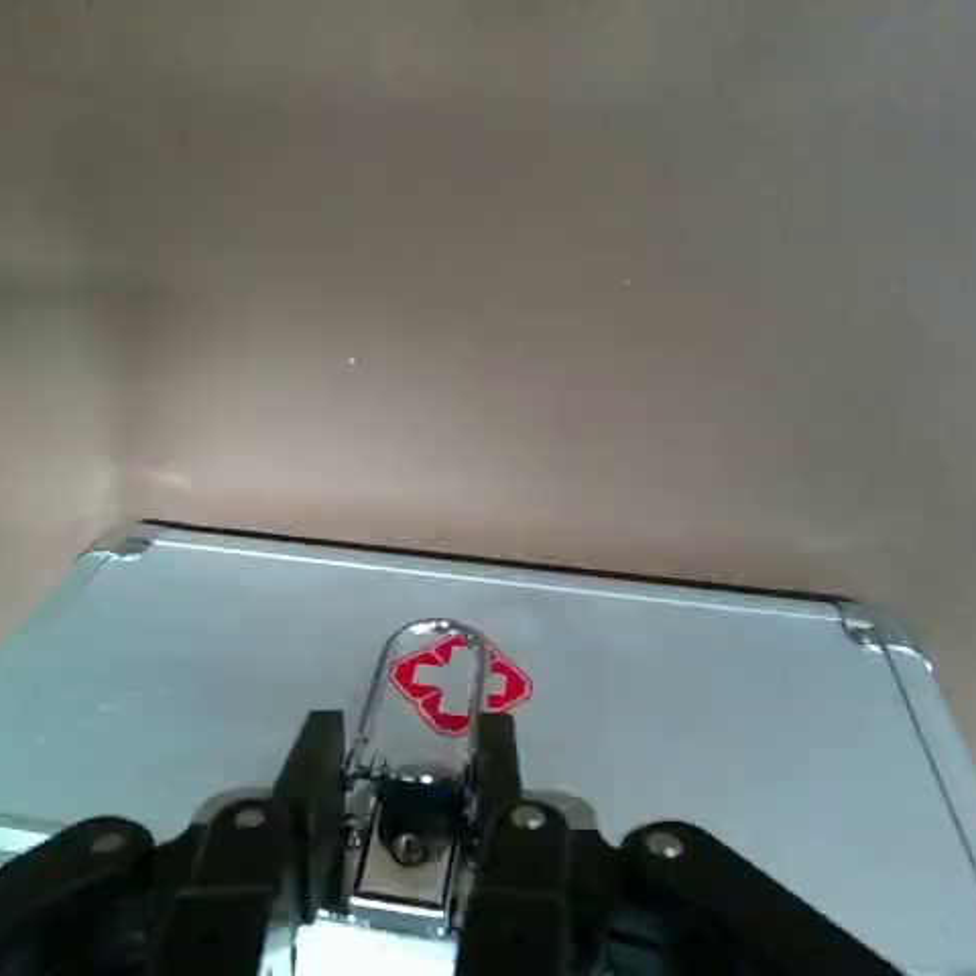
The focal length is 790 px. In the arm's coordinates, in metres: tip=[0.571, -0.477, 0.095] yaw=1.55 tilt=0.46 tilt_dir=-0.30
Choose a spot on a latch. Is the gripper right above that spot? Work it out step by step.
Latch: at (405, 850)
Where the gripper would land: (413, 755)
Error right in the image: about 0.003 m
Error up in the image: about -0.002 m
Image right, in the arm's axes = (cos(yaw), sin(yaw)) = (cos(1.55), sin(1.55)) = (0.021, 1.000)
Image up, in the arm's axes = (-sin(yaw), cos(yaw)) = (-1.000, 0.021)
Move = error right * image right + error up * image up = 0.003 * (0.021, 1.000) + (-0.002) * (-1.000, 0.021) = (0.002, 0.003) m
New position = tip + move = (0.571, -0.477) + (0.002, 0.003) = (0.573, -0.474) m
Distance to move = sqrt(0.002^2 + 0.003^2) = 0.004 m
Lined up (within 0.02 m)? 0.004 < 0.02, so yes
